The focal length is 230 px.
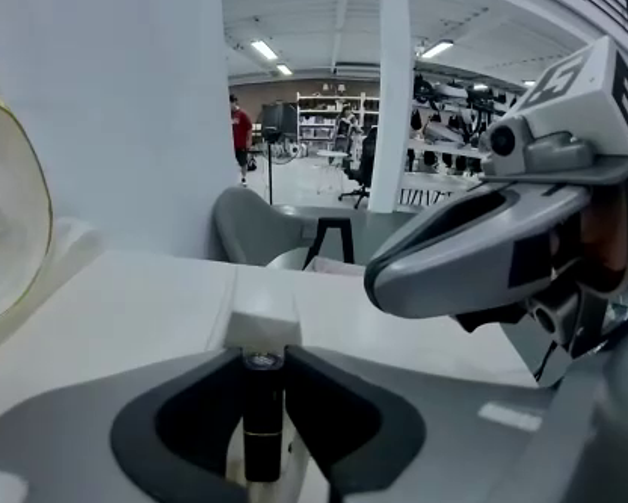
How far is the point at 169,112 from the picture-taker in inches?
10.20

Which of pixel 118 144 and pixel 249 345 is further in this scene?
pixel 118 144

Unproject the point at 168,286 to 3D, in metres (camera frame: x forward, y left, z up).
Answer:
(0.132, 0.097, -0.025)

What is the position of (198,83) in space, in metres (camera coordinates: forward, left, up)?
(0.321, 0.200, 0.313)

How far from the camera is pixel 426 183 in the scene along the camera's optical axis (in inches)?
103.56

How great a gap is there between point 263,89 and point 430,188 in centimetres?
346.4

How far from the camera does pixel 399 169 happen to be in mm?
2203

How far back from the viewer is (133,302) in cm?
11.5

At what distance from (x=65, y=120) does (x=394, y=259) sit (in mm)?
273

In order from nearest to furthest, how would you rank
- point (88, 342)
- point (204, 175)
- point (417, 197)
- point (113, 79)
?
1. point (88, 342)
2. point (113, 79)
3. point (204, 175)
4. point (417, 197)

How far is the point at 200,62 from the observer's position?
0.31m

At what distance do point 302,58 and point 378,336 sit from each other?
16.040 ft

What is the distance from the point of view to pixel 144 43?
0.562 ft

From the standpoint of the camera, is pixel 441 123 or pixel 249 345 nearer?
pixel 249 345

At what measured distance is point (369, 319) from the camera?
0.25 m

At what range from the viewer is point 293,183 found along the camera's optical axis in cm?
351.1

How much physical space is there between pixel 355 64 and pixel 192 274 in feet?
16.75

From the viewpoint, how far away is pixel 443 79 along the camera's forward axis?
2343 millimetres

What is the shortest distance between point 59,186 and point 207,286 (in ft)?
0.54

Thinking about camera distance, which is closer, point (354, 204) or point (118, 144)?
point (118, 144)

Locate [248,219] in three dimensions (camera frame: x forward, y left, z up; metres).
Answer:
(0.547, 0.163, 0.080)

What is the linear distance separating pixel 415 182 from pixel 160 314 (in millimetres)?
2951

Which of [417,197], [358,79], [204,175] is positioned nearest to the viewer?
[204,175]
